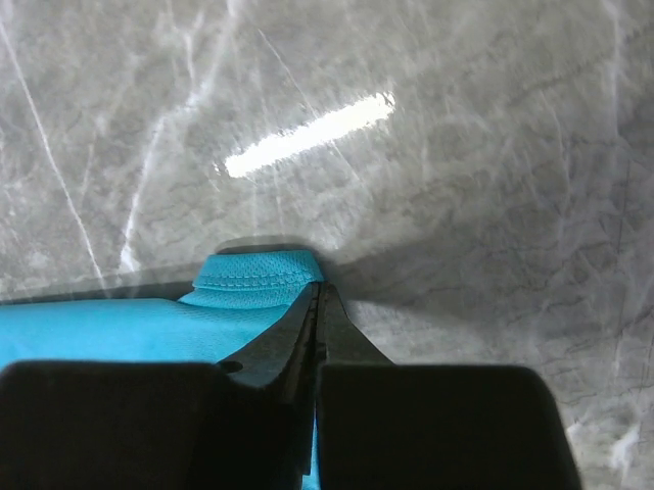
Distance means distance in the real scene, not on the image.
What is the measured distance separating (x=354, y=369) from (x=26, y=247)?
0.267m

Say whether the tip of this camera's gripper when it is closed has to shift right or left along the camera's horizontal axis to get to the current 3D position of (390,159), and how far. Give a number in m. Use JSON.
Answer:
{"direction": "right", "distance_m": 0.023}

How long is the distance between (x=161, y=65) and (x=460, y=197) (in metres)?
0.116

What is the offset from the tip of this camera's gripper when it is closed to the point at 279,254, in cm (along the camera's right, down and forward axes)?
(-1.6, -1.4, 0.5)

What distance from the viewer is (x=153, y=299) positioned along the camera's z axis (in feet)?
0.648

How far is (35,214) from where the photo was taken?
0.703 ft

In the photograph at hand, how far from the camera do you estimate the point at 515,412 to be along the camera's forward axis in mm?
31

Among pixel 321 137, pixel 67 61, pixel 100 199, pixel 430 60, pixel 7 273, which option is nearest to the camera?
pixel 430 60

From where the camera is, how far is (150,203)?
0.176m

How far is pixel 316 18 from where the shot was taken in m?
0.119

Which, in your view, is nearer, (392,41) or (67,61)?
(392,41)

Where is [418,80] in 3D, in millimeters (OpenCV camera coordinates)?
(24, -46, 114)

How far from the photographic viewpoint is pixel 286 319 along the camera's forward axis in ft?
0.351

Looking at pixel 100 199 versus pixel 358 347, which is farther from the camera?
pixel 100 199

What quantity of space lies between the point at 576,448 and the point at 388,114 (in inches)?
5.19

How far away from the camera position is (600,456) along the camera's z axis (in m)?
0.137

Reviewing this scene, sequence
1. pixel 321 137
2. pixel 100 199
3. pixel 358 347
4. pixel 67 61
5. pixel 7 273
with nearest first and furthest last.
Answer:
pixel 358 347
pixel 321 137
pixel 67 61
pixel 100 199
pixel 7 273

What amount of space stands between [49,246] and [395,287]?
0.645 feet

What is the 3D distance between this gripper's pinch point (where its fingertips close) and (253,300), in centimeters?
3.2

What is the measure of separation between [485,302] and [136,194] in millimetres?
151

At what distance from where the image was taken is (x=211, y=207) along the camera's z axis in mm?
163

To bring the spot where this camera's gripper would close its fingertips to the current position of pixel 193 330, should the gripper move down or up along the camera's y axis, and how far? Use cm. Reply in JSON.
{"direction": "down", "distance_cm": 2.1}

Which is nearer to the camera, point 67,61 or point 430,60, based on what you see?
point 430,60

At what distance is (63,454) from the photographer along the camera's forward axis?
0.030m

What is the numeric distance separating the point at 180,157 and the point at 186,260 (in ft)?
0.155

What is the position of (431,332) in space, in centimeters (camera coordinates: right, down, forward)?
(3.5, 3.2, 14.5)

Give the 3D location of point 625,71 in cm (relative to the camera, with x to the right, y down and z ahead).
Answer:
(7.0, -4.1, 9.5)
